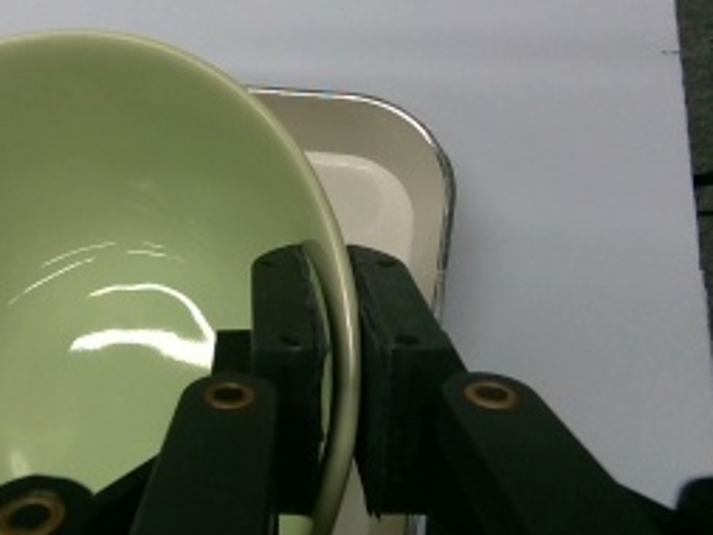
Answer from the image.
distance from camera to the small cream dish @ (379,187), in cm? Approx. 17.0 cm.
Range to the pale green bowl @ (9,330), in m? Approx. 0.128 m.
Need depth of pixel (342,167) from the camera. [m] Approx. 0.173 m.
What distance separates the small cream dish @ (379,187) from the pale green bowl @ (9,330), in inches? Approx. 4.0 in.
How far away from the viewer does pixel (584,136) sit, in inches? Approx. 7.0 in.
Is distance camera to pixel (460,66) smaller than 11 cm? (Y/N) N.
